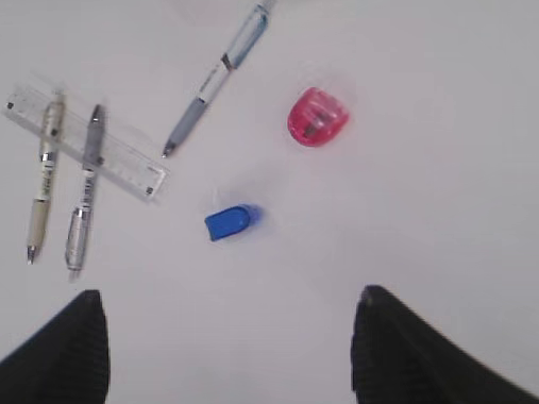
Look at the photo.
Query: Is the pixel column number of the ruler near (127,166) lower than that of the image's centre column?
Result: Yes.
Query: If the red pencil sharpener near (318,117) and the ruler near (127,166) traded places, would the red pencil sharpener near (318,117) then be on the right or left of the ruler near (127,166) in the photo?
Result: Left.
